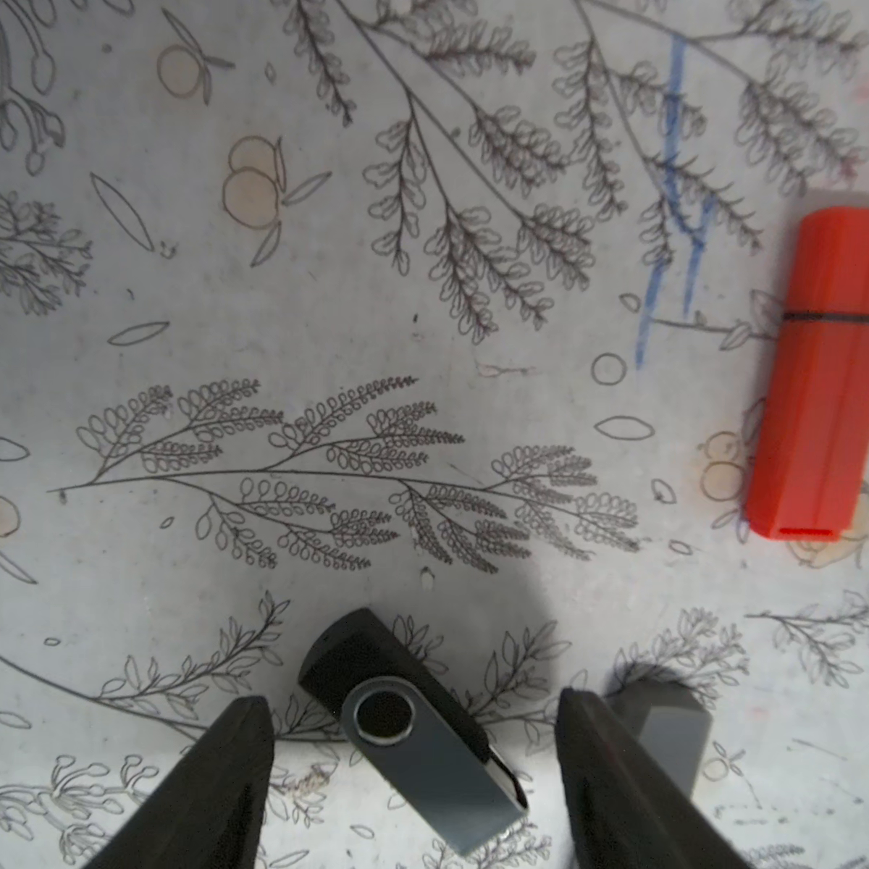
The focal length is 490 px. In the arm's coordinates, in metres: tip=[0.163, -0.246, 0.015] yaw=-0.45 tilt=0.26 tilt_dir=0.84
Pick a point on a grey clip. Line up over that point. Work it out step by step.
Grey clip: pixel (408, 744)
Where the gripper would land: (400, 708)
Gap right in the picture ~ 0.002 m
Gap up in the picture ~ -0.005 m
Picture right, in the arm's axes = (cos(yaw), sin(yaw)) = (cos(-0.45), sin(-0.45)) = (0.900, -0.435)
Picture up, in the arm's axes = (-sin(yaw), cos(yaw)) = (0.435, 0.900)
Move = gap right * picture right + gap up * picture up = 0.002 * (0.900, -0.435) + (-0.005) * (0.435, 0.900) = (0.000, -0.005) m
New position = tip + move = (0.163, -0.246) + (0.000, -0.005) = (0.163, -0.251) m
Distance to move = sqrt(0.000**2 + (-0.005)**2) = 0.005 m
Already lined up (within 0.02 m)? 0.005 < 0.02, so yes
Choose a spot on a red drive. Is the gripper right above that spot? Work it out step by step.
Red drive: pixel (830, 375)
Where the gripper would land: (400, 708)
Gap right in the picture ~ 0.076 m
Gap up in the picture ~ 0.060 m
Picture right, in the arm's axes = (cos(yaw), sin(yaw)) = (cos(-0.45), sin(-0.45)) = (0.900, -0.435)
Picture up, in the arm's axes = (-sin(yaw), cos(yaw)) = (0.435, 0.900)
Move = gap right * picture right + gap up * picture up = 0.076 * (0.900, -0.435) + 0.060 * (0.435, 0.900) = (0.095, 0.021) m
New position = tip + move = (0.163, -0.246) + (0.095, 0.021) = (0.258, -0.225) m
Distance to move = sqrt(0.095**2 + 0.021**2) = 0.097 m
Lined up (within 0.02 m)? 0.097 >= 0.02, so no
